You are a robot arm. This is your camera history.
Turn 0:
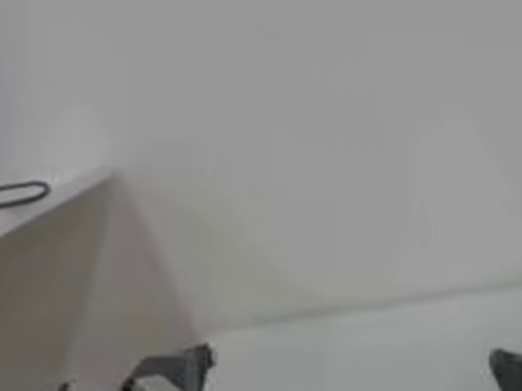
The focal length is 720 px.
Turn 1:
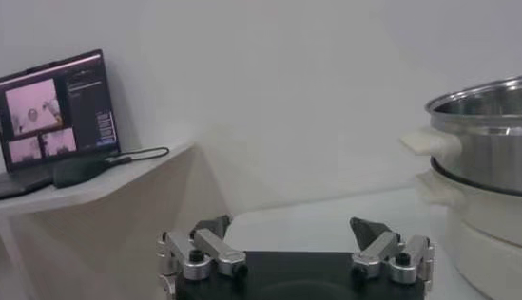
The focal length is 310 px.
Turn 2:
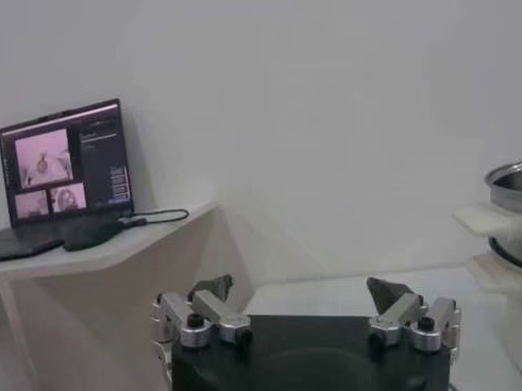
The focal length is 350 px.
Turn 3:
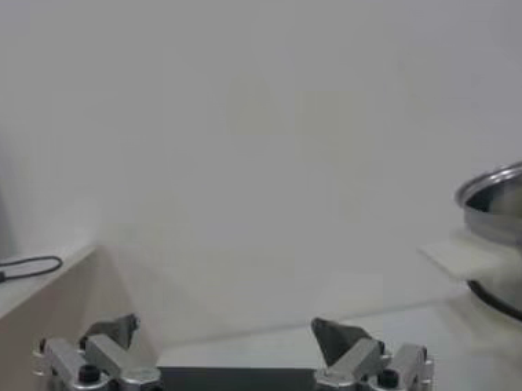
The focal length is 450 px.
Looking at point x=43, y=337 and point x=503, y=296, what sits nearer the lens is point x=503, y=296.
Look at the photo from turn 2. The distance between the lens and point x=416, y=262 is 27.3 inches.
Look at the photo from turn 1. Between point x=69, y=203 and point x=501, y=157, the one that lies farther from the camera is point x=69, y=203.
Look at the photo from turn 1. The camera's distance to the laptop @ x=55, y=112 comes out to 32.9 inches.
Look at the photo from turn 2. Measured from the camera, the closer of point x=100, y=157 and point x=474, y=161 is point x=474, y=161.
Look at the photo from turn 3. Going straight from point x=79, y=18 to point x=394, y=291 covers 25.8 inches.
